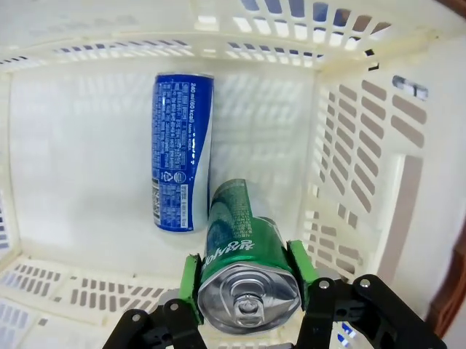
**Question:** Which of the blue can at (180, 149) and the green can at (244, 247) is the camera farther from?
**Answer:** The blue can.

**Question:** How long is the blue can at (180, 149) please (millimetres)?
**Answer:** 128 millimetres.

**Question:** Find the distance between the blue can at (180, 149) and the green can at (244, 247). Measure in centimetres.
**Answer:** 10.9 centimetres.

